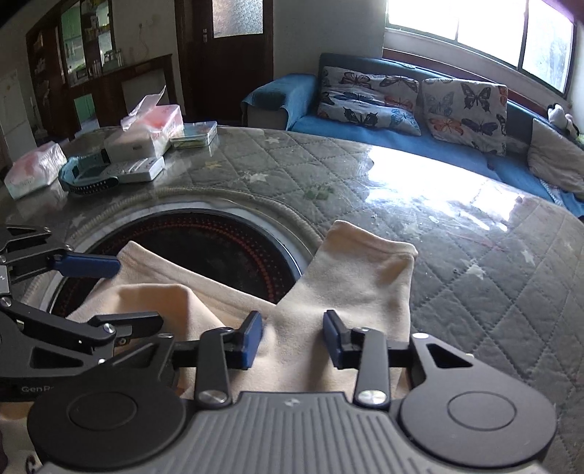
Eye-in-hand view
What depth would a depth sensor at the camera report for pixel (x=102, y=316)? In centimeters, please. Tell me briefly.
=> 12.5 centimetres.
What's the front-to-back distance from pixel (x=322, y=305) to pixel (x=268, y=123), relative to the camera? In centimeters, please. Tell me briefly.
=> Looks like 95.8 centimetres.
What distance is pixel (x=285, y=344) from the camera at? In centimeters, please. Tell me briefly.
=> The camera is 15.0 centimetres from pixel (x=285, y=344).
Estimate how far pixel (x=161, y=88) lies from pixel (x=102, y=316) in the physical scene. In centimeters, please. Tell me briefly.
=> Around 263.8 centimetres.
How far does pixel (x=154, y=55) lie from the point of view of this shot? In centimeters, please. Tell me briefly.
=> About 174.3 centimetres.
